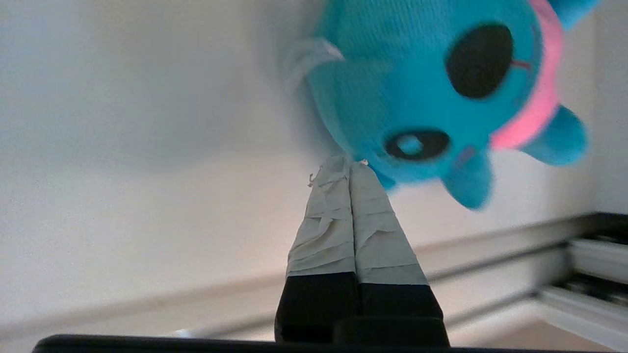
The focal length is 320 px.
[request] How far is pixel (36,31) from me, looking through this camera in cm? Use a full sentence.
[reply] The camera sees pixel (36,31) at a depth of 13.9cm.
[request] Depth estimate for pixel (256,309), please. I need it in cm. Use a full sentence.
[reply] The depth of pixel (256,309) is 19.4cm.
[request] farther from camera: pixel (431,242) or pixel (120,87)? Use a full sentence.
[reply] Of the two, pixel (431,242) and pixel (120,87), the farther is pixel (431,242).
